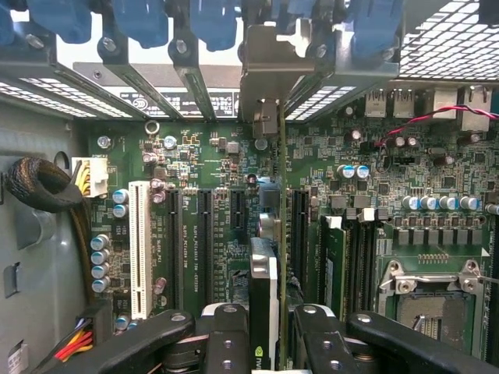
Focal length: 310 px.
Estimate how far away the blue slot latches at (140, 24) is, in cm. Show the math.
Physical size ≈ 1.3 cm
Endpoints: (117, 24), (168, 24)
Apparent size = 168 − 117 = 51 px
Depth = focal length × physical size / apparent size = 310 × 1.3 / 51 = 7.9 cm
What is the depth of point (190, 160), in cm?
19.8
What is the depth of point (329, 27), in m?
0.089
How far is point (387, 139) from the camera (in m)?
0.198
